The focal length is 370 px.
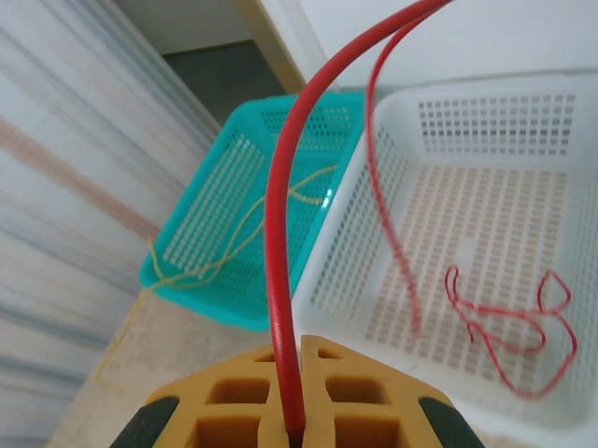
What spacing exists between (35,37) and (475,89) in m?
0.619

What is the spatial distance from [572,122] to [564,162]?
0.052 metres

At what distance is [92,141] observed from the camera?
632 millimetres

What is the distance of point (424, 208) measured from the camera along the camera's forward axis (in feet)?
1.592

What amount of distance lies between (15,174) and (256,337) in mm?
441

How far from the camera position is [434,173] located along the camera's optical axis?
1.665 feet

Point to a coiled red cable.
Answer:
(509, 322)

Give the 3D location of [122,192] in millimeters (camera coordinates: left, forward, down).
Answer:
(327, 689, -55)

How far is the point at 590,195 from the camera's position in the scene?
14.39 inches

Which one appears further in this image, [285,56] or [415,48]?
[285,56]

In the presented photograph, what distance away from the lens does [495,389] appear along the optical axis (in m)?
0.351

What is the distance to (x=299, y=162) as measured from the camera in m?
0.644

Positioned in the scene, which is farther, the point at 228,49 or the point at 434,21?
the point at 228,49

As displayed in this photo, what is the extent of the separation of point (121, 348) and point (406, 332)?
47.8cm

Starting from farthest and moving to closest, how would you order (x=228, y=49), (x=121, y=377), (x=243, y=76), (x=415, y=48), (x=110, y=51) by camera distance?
1. (x=228, y=49)
2. (x=243, y=76)
3. (x=110, y=51)
4. (x=121, y=377)
5. (x=415, y=48)

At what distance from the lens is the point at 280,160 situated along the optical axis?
0.064 metres

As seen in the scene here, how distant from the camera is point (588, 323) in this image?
0.291m

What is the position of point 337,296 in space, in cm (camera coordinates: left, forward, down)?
(-4.7, 42.1, 8.5)
